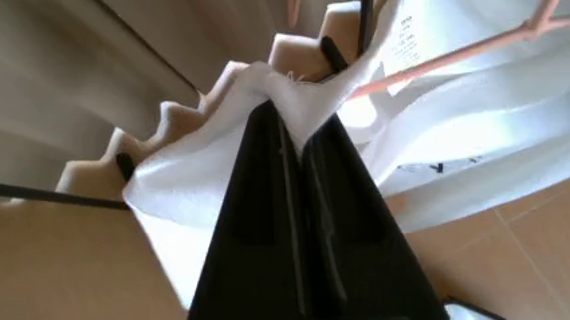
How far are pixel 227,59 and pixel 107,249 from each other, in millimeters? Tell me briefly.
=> Measured in 3D, the distance from pixel 227,59 to pixel 107,249 is 710 mm.
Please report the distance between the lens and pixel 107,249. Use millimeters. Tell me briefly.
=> In this image, the depth of pixel 107,249 is roughly 1374 mm.
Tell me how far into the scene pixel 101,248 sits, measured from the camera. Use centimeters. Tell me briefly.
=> The z-distance from the camera to pixel 101,248 is 137.8 cm.
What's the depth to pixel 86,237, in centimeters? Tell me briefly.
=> Pixel 86,237 sits 139.1 cm from the camera.
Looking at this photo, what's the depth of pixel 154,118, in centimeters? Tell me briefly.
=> Looking through the camera, pixel 154,118 is about 132.7 cm away.
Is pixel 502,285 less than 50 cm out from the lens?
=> Nope
